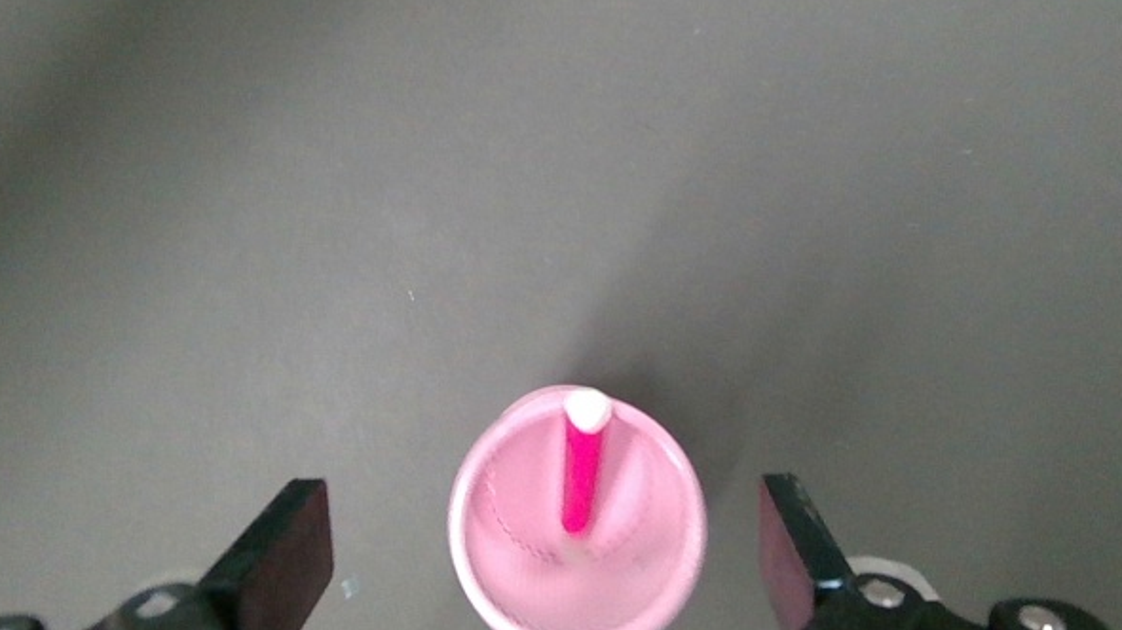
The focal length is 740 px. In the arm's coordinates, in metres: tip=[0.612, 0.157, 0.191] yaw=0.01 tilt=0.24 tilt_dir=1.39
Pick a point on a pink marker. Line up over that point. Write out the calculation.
Pink marker: pixel (589, 408)
Going straight down, the gripper lands at: (554, 439)
Error right in the image: about 0.012 m
Error up in the image: about 0.019 m
Image right, in the arm's axes = (cos(yaw), sin(yaw)) = (cos(0.01), sin(0.01)) = (1.000, 0.010)
Image up, in the arm's axes = (-sin(yaw), cos(yaw)) = (-0.010, 1.000)
Move = error right * image right + error up * image up = 0.012 * (1.000, 0.010) + 0.019 * (-0.010, 1.000) = (0.012, 0.019) m
New position = tip + move = (0.612, 0.157) + (0.012, 0.019) = (0.624, 0.176) m
Length of the move = sqrt(0.012^2 + 0.019^2) = 0.022 m
Lined up before the move (within 0.02 m)? 0.022 >= 0.02, so no
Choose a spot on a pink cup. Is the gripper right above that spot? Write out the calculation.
Pink cup: pixel (572, 598)
Going straight down, the gripper lands at: (554, 439)
Error right in the image: about 0.006 m
Error up in the image: about -0.058 m
Image right, in the arm's axes = (cos(yaw), sin(yaw)) = (cos(0.01), sin(0.01)) = (1.000, 0.010)
Image up, in the arm's axes = (-sin(yaw), cos(yaw)) = (-0.010, 1.000)
Move = error right * image right + error up * image up = 0.006 * (1.000, 0.010) + (-0.058) * (-0.010, 1.000) = (0.007, -0.058) m
New position = tip + move = (0.612, 0.157) + (0.007, -0.058) = (0.619, 0.099) m
Length of the move = sqrt(0.007^2 + (-0.058)^2) = 0.058 m
Lined up (within 0.02 m)? 0.058 >= 0.02, so no
